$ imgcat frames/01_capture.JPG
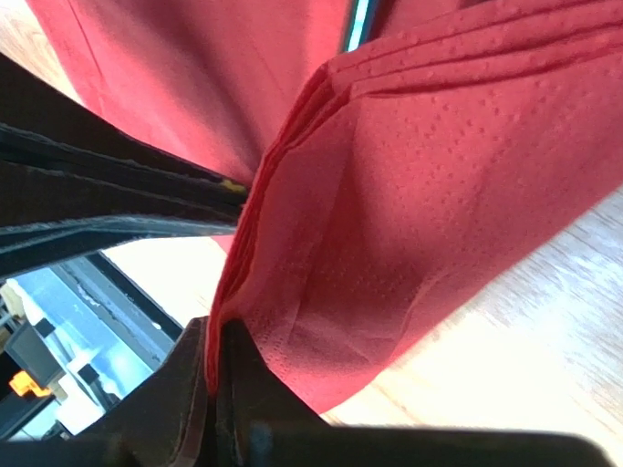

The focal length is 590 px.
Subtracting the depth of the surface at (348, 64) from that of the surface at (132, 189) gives 32 mm.
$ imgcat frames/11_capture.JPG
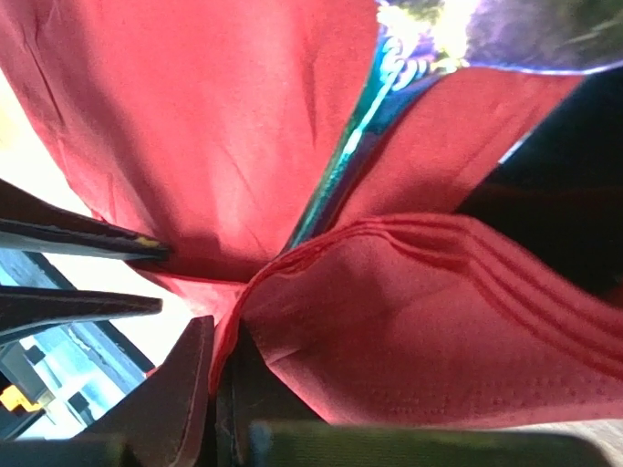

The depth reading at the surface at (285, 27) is 93 mm.
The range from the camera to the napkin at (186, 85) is 119 mm.
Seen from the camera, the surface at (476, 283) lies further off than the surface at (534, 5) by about 27 mm.
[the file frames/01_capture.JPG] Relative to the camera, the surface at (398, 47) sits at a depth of 87 mm.
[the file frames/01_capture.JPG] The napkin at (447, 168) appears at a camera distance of 95 mm.
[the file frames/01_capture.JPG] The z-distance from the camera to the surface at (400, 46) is 86 mm.
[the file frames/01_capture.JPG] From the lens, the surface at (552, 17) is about 76 mm away.
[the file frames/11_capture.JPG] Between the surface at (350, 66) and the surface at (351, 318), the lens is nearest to the surface at (350, 66).
